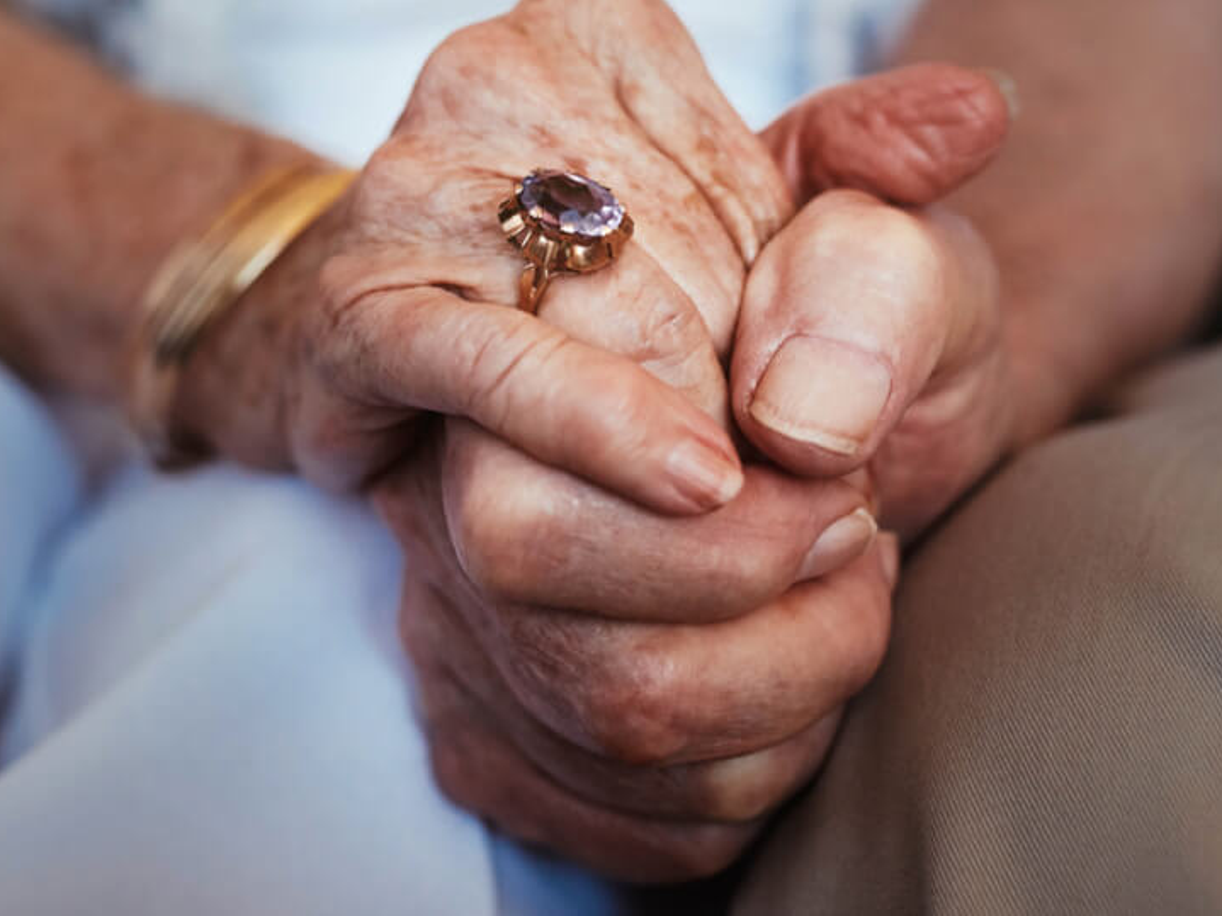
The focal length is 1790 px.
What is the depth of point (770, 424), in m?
0.213
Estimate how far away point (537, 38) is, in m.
0.244
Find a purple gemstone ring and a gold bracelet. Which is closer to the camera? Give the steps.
Purple gemstone ring: at (561, 230), depth ≈ 21.4 cm
Gold bracelet: at (216, 291), depth ≈ 29.1 cm
Compare the depths: 21.4 < 29.1
Closer: purple gemstone ring
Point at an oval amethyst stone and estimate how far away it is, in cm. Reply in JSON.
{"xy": [570, 204], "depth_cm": 21.6}
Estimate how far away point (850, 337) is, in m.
0.215
